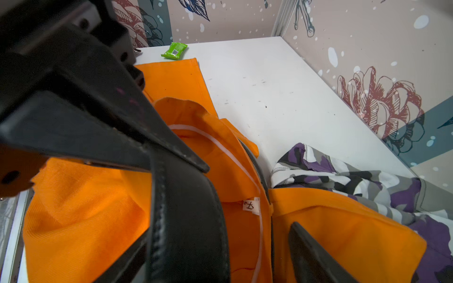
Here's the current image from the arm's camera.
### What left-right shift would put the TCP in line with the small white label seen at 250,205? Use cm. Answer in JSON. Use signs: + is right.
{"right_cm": 3.9}

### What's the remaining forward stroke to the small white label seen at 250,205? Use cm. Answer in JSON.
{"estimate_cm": 11.8}

